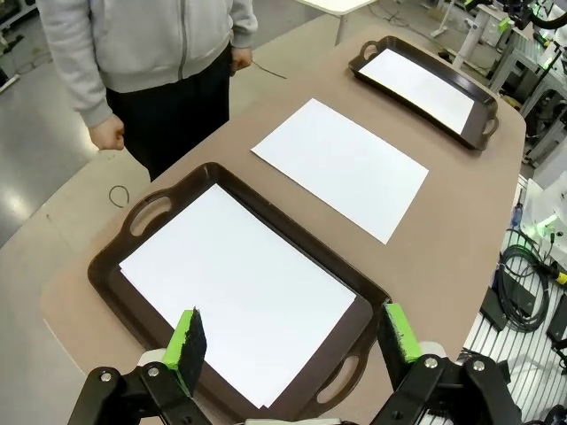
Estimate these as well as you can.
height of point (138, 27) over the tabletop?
Measured up from the tabletop, point (138, 27) is at 6.7 inches.
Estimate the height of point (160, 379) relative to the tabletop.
Measured up from the tabletop, point (160, 379) is at 14.3 inches.
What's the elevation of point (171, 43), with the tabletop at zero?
Point (171, 43) is 4.5 inches above the tabletop.
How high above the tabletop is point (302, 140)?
Relative to the tabletop, the height of point (302, 140) is 0.0 inches.
